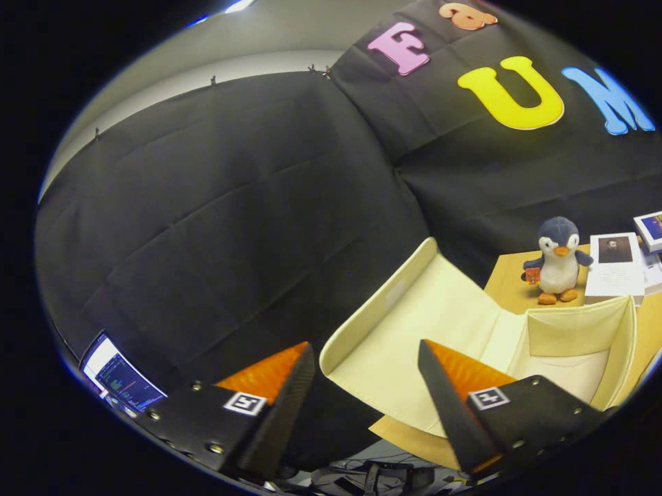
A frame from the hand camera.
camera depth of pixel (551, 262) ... 32.9 centimetres
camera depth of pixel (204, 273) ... 57.4 centimetres
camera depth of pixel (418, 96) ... 65.1 centimetres
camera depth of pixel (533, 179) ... 50.3 centimetres
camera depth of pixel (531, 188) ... 52.7 centimetres
